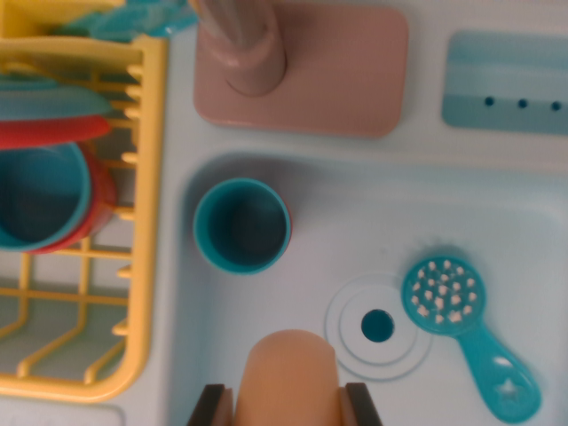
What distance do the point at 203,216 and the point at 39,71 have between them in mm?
106

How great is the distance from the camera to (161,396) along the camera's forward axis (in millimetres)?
243

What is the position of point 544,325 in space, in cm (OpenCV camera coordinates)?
(13.6, 5.6, 29.0)

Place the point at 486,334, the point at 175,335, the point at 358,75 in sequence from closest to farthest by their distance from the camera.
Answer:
the point at 358,75, the point at 175,335, the point at 486,334

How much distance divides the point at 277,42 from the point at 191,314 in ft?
0.47

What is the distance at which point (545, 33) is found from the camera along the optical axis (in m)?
0.23

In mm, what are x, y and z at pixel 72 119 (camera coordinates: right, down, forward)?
(-83, -38, 210)

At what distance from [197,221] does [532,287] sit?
0.598 ft

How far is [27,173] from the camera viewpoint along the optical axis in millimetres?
265

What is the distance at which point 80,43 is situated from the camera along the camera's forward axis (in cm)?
23.2

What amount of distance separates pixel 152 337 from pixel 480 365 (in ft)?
0.55

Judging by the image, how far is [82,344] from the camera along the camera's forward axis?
28.0 cm

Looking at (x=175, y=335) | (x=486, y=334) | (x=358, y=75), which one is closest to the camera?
(x=358, y=75)

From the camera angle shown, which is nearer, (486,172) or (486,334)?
(486,172)

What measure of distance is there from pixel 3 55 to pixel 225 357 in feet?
0.61

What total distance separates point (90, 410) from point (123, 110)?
144 millimetres

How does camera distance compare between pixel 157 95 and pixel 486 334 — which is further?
pixel 486 334

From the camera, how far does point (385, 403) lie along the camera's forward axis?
0.977 ft

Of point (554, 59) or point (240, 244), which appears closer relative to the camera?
point (554, 59)

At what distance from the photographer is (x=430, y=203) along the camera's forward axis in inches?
11.51

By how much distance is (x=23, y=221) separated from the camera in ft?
0.86

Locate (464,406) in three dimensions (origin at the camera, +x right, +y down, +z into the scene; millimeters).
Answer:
(95, 101, 294)

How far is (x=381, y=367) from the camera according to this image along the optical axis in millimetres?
297
